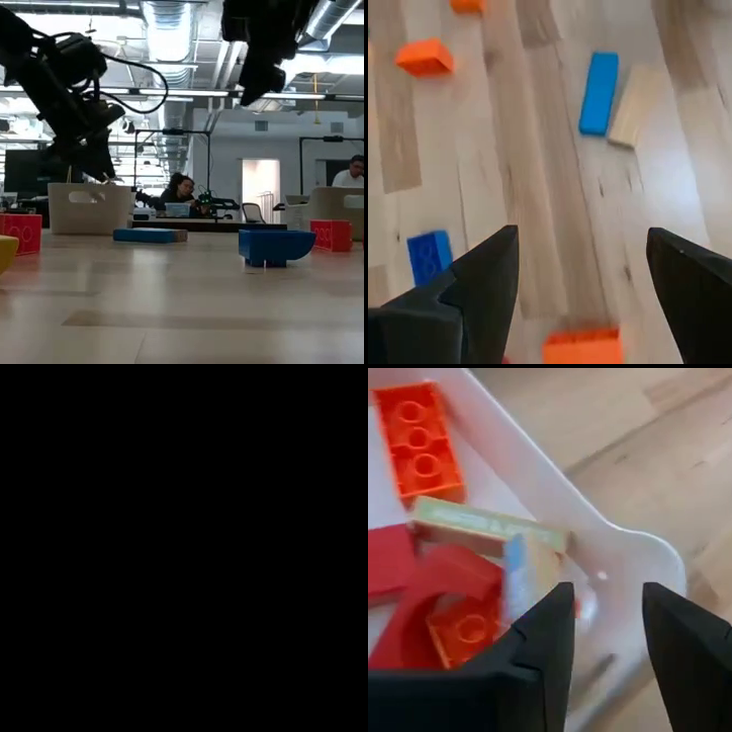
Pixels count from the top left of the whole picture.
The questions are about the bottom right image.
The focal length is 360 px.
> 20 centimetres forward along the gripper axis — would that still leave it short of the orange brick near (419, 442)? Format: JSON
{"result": false}
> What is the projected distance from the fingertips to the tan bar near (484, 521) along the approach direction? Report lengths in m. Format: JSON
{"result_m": 0.068}
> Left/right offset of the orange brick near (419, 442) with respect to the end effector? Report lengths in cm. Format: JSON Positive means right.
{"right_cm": -9.3}
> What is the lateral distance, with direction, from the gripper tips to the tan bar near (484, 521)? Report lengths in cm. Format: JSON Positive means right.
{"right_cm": -5.4}
